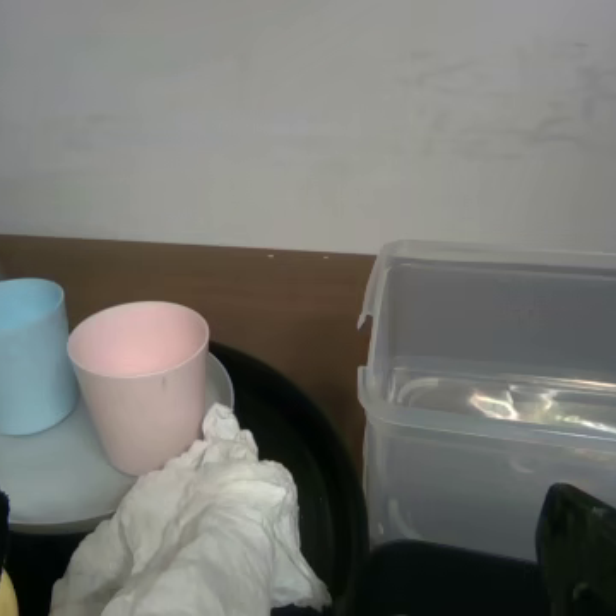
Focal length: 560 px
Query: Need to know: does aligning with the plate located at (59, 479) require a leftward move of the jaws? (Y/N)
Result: Y
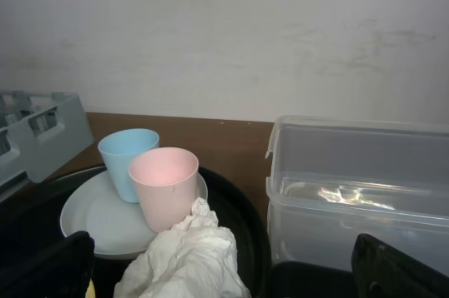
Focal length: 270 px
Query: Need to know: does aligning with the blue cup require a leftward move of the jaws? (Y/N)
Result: Y
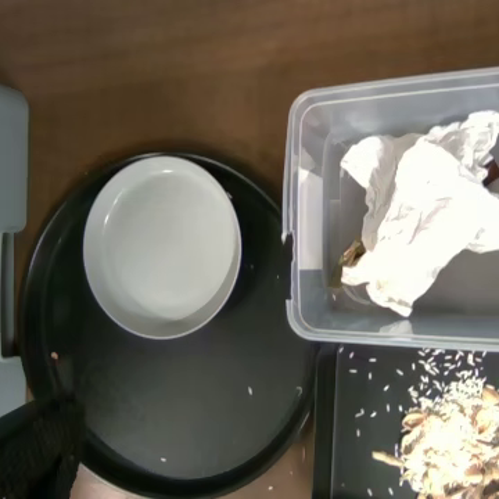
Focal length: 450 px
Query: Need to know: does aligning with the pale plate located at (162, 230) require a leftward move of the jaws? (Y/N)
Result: Y
